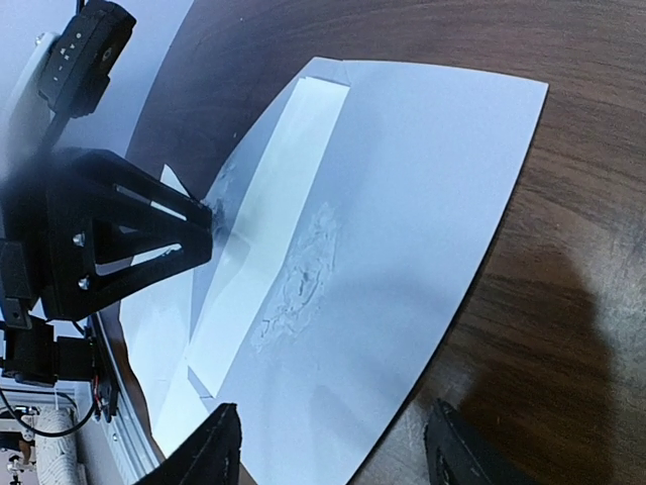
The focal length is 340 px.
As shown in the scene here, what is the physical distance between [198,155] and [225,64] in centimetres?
9.1

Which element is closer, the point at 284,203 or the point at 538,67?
the point at 538,67

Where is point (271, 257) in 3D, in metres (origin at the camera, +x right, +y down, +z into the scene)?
(-0.029, 0.009, 0.174)

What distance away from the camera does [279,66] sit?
0.688 ft

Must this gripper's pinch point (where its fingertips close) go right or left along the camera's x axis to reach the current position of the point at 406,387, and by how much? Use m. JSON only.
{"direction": "right", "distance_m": 0.026}

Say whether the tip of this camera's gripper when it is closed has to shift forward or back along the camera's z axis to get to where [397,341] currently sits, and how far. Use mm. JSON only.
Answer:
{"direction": "forward", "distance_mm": 27}

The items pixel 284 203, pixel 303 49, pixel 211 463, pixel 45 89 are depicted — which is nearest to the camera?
pixel 211 463

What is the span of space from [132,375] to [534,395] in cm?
35.5

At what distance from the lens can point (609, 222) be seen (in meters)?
0.08

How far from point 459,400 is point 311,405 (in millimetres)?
67

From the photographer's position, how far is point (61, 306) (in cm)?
11.8

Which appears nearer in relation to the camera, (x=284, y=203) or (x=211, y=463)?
(x=211, y=463)

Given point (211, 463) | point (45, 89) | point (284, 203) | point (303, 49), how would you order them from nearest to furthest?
point (211, 463) → point (45, 89) → point (284, 203) → point (303, 49)

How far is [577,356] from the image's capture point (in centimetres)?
7.8

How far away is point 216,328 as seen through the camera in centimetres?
19.8

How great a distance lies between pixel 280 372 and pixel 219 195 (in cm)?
12.7

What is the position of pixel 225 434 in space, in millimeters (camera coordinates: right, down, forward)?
(-27, 52, 79)

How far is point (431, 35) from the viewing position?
13.3 cm

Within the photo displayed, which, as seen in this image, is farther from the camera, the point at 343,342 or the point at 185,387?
the point at 185,387

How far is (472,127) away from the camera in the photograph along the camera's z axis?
0.372 ft

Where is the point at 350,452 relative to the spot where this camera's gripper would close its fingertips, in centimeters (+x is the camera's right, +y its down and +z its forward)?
(0.8, 3.1, 2.8)

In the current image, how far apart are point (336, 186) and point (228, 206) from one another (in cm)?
9.0

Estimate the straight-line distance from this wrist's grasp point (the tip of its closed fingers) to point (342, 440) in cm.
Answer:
4.2

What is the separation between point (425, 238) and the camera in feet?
0.39

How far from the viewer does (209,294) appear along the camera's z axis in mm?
209

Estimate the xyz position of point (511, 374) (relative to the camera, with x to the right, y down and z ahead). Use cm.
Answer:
(5.7, 4.1, 9.0)

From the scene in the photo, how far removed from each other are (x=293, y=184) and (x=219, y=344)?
0.10m
